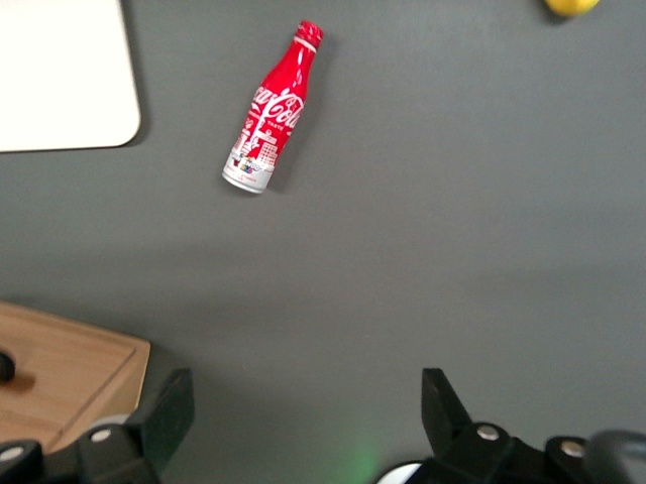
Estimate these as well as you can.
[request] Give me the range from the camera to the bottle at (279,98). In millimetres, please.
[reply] 400
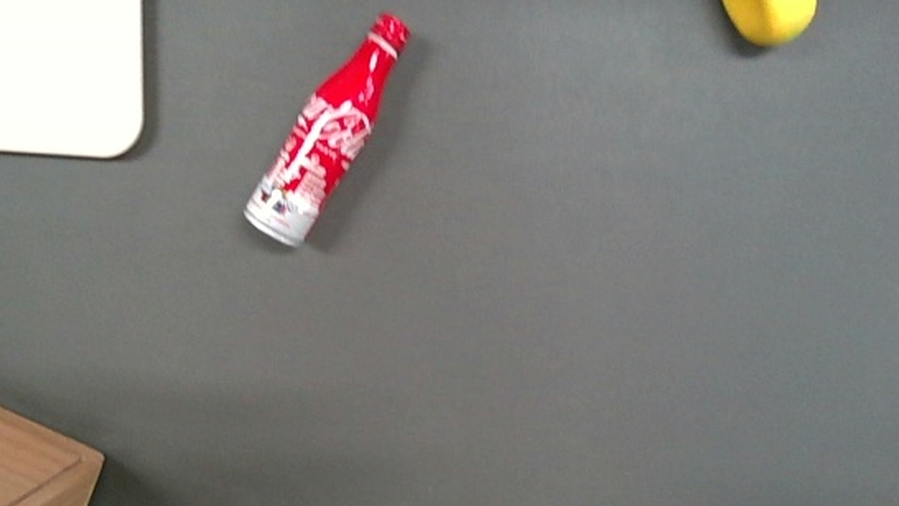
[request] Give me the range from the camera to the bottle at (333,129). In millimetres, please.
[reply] 469
